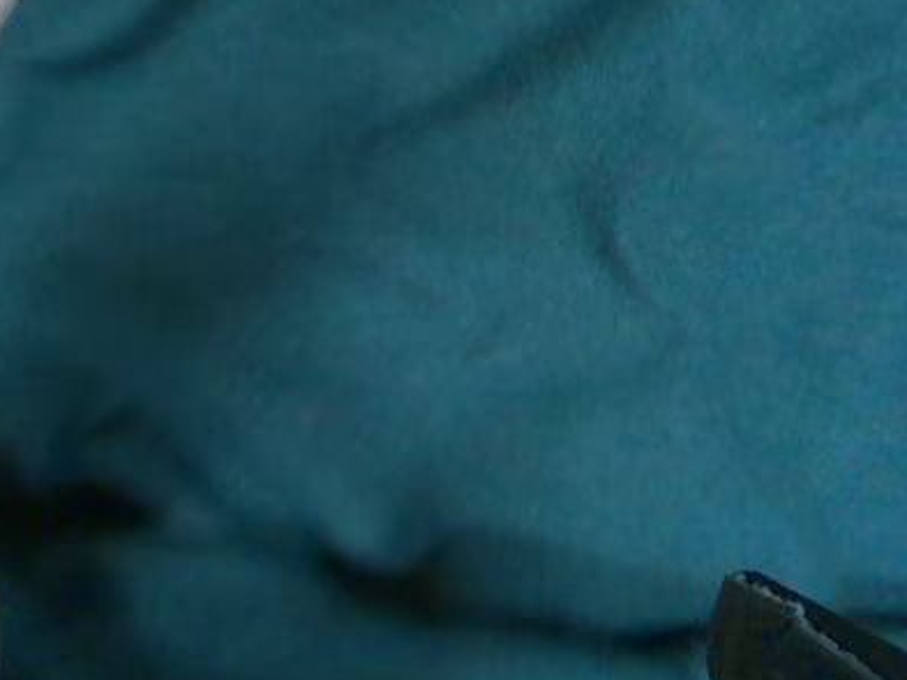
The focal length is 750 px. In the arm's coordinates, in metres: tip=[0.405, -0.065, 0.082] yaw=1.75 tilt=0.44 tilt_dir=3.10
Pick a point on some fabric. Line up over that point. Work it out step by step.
Fabric: pixel (476, 261)
Where the gripper would land: (317, 459)
Offset right in the picture: about 0.039 m
Offset up in the picture: about 0.049 m
Picture right, in the arm's axes = (cos(yaw), sin(yaw)) = (cos(1.75), sin(1.75)) = (-0.178, 0.984)
Picture up, in the arm's axes = (-sin(yaw), cos(yaw)) = (-0.984, -0.178)
Move = offset right * picture right + offset up * picture up = 0.039 * (-0.178, 0.984) + 0.049 * (-0.984, -0.178) = (-0.055, 0.030) m
New position = tip + move = (0.405, -0.065) + (-0.055, 0.030) = (0.350, -0.035) m
Distance to move = sqrt((-0.055)^2 + 0.030^2) = 0.063 m
Lined up before the move (within 0.02 m)? 0.063 >= 0.02, so no
